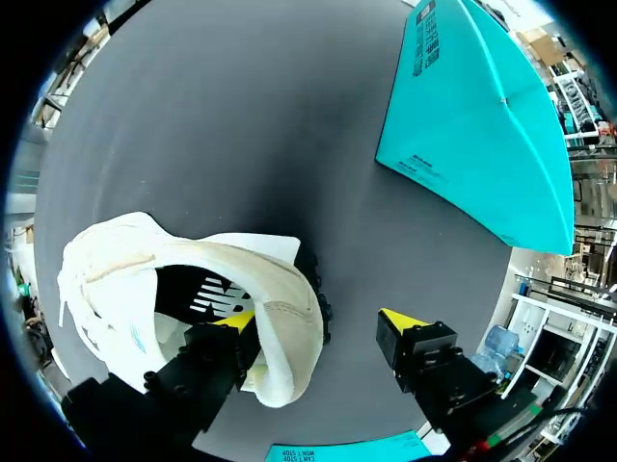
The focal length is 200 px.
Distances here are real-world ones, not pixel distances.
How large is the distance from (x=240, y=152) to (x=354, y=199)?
4.37 inches

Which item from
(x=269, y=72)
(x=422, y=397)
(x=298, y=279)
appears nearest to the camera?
(x=422, y=397)

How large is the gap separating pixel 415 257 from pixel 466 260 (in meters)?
0.093

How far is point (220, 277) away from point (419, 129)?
17.2cm

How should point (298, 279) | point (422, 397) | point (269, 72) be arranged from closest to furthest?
point (422, 397)
point (298, 279)
point (269, 72)

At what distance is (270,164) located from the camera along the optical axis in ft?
0.535

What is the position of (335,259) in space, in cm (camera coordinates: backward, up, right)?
(-18.1, -2.0, 1.2)

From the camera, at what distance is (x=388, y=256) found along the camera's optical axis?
0.629 feet

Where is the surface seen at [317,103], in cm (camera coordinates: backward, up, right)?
(-16.6, 13.0, -0.4)

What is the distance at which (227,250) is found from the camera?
3.65 inches

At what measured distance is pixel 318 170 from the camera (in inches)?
6.77

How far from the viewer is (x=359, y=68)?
0.171m

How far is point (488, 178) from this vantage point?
0.112m

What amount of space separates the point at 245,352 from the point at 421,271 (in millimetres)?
192

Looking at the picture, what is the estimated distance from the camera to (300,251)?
0.173 metres

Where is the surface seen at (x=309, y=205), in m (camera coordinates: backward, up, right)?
(-0.173, 0.027, -0.010)

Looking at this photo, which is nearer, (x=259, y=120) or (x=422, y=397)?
(x=422, y=397)

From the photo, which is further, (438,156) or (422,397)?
(438,156)

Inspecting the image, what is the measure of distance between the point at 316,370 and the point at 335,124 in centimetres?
25.4

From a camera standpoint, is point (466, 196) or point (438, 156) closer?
point (438, 156)

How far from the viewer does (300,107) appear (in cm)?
16.3

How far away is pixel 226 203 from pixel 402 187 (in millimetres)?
168

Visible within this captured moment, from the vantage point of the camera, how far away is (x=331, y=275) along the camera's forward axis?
0.181 m
